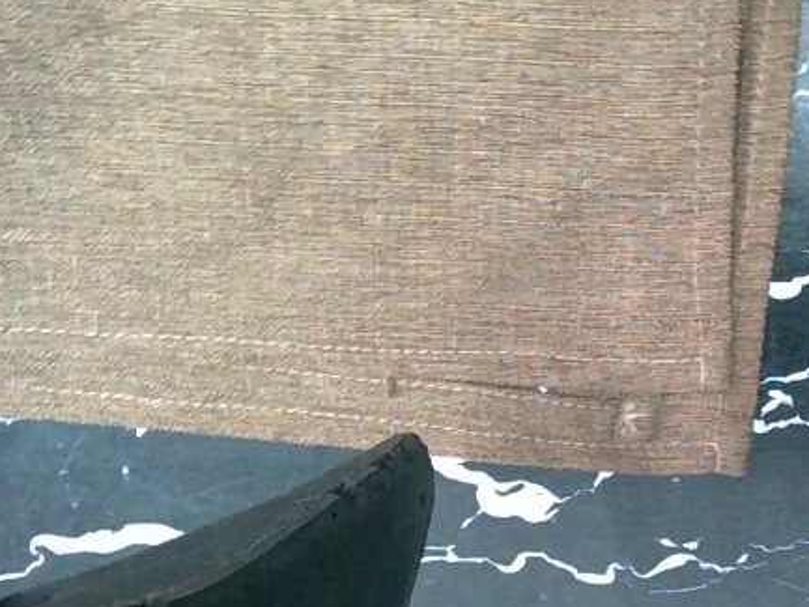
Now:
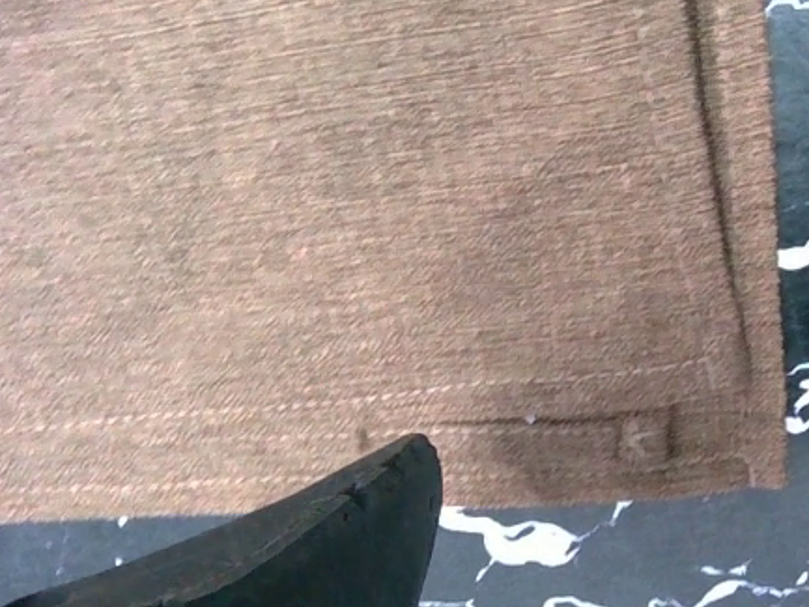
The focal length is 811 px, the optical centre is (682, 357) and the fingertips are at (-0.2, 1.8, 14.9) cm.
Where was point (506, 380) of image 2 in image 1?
[530, 353]
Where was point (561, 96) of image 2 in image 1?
[626, 131]
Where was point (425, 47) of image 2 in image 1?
[522, 73]
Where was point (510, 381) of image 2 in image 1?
[534, 354]
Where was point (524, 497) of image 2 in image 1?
[522, 457]
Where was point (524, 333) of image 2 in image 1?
[553, 316]
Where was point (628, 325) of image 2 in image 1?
[643, 322]
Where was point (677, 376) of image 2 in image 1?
[675, 369]
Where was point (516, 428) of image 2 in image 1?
[529, 395]
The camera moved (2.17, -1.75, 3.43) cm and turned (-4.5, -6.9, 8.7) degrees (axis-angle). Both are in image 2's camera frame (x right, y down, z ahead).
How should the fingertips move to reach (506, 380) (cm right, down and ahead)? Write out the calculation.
In image 1: (530, 353)
Lens distortion: small
Corrected for the turn = (530, 353) rotated by (4.5, 6.9, -8.7) degrees = (625, 305)
Disparity in x = 625 − 506 = 119 px
Pixels from centre = 625 − 682 = -57 px
Depth = (focal length × move right − pixels from centre × move ahead) ÷ disparity = (811 × 2.17 − (-57) × 3.43) ÷ 119 = (1759.87 − (-195.51)) ÷ 119 = 1955.38 ÷ 119 = 16.4 cm
Right of the camera = (x − centre x) × depth ÷ focal length = (506 − 682) × 16.4 ÷ 811 = -3.6 cm
Down from the camera = (y − centre y) × depth ÷ focal length = (380 − 357) × 16.4 ÷ 811 = 0.5 cm
Offset = (right, down, depth) − fingertips = (-3.6, 0.5, 16.4) − (-0.2, 1.8, 14.9) = (-3.4, -1.3, 1.5) cm
If I closed now, would that point be between the fingertips? no
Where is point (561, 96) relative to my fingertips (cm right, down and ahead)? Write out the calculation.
In image 1: (626, 131)
Lens distortion: small
Corrected for the turn = (626, 131) rotated by (4.5, 6.9, -8.7) degrees = (684, 66)
Disparity in x = 684 − 561 = 123 px
Pixels from centre = 684 − 682 = 2 px
Depth = (focal length × move right − pixels from centre × move ahead) ÷ disparity = (811 × 2.17 − 2 × 3.43) ÷ 123 = (1759.87 − 6.86) ÷ 123 = 1753.01 ÷ 123 = 14.3 cm
Right of the camera = (x − centre x) × depth ÷ focal length = (561 − 682) × 14.3 ÷ 811 = -2.1 cm
Down from the camera = (y − centre y) × depth ÷ focal length = (96 − 357) × 14.3 ÷ 811 = -4.6 cm
Offset = (right, down, depth) − fingertips = (-2.1, -4.6, 14.3) − (-0.2, 1.8, 14.9) = (-1.9, -6.4, -0.6) cm
If I closed now, would that point be between the fingertips? no
